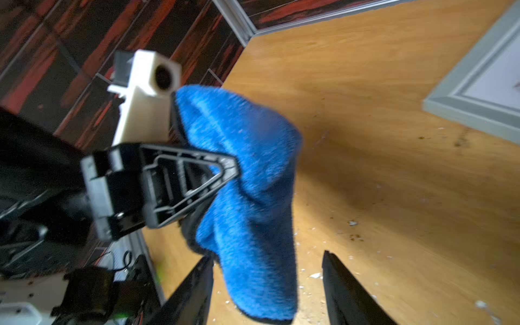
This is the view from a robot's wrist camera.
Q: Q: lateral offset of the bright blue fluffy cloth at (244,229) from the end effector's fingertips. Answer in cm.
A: left: 1.0 cm
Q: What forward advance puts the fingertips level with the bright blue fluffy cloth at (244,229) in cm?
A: 2.3 cm
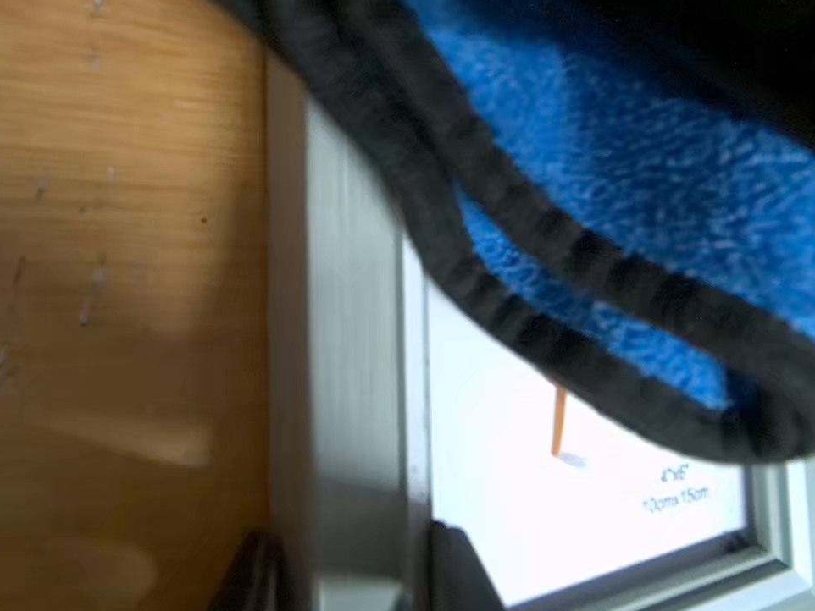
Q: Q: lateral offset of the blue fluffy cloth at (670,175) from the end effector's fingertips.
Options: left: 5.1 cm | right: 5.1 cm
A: right: 5.1 cm
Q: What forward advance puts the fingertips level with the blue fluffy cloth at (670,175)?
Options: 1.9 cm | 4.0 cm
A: 1.9 cm
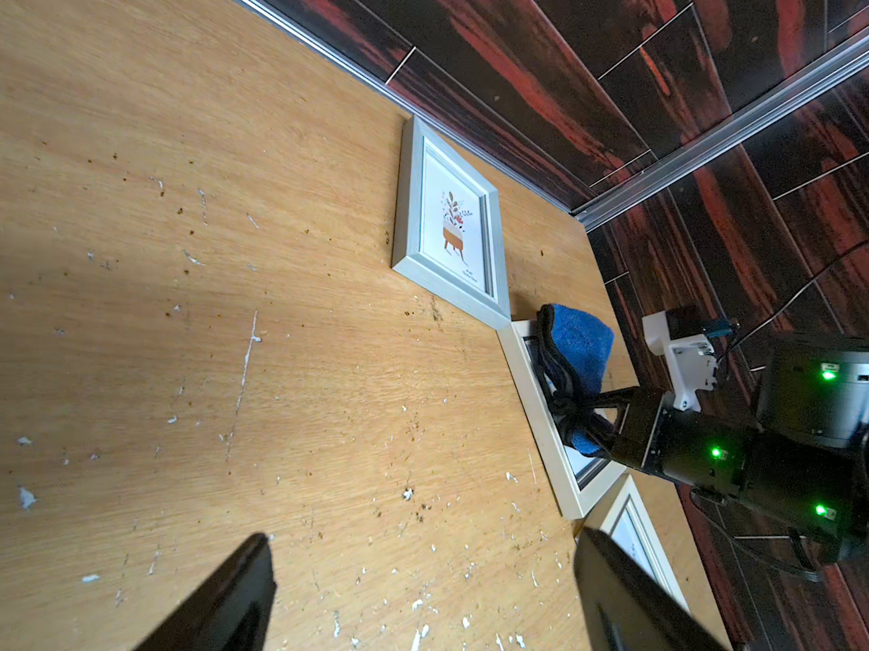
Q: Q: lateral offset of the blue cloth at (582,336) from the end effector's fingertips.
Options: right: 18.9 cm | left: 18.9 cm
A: right: 18.9 cm
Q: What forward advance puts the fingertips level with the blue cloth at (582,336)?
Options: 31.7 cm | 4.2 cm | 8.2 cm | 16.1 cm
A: 31.7 cm
